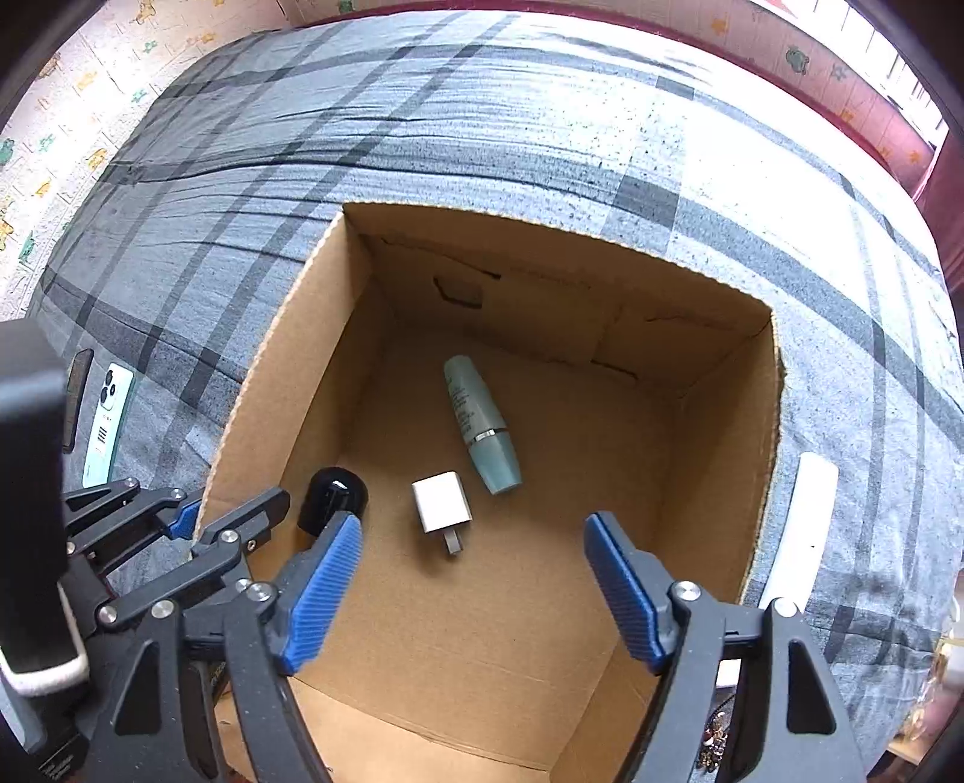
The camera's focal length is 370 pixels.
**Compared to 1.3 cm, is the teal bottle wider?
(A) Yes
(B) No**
A

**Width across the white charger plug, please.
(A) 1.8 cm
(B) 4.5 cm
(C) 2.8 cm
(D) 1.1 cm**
C

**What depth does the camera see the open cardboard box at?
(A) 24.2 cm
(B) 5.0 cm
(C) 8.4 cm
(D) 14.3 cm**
D

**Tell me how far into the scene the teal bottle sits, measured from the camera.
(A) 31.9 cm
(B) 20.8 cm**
B

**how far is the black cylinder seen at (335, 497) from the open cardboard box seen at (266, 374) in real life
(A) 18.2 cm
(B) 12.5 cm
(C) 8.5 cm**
C

